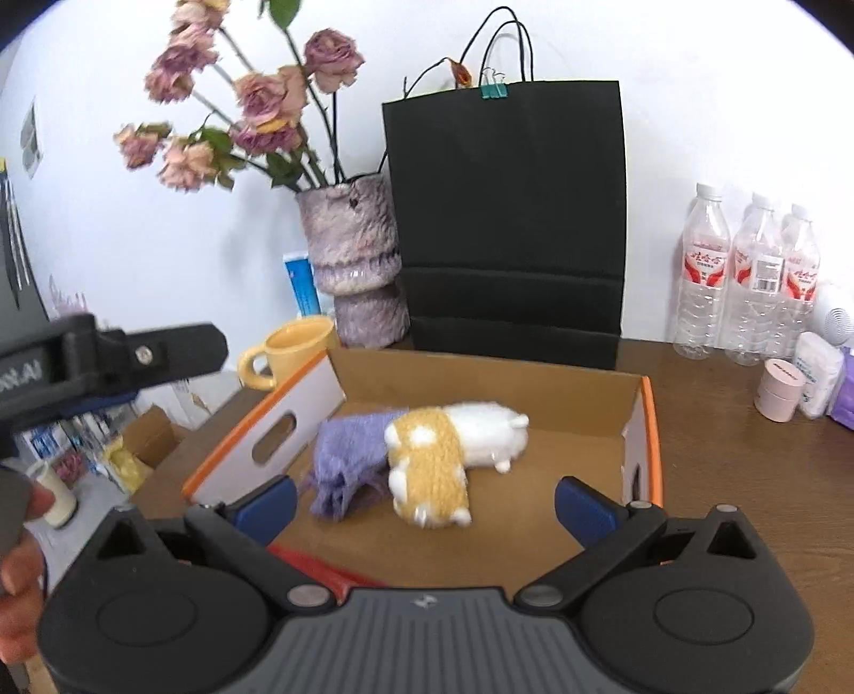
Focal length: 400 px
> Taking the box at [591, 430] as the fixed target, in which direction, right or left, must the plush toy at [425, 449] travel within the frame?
Right.
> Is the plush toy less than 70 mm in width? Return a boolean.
True
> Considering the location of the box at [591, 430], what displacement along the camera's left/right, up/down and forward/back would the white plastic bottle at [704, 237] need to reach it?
167 mm left, 216 mm down, 2 mm back.
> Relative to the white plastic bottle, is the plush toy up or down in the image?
Down.
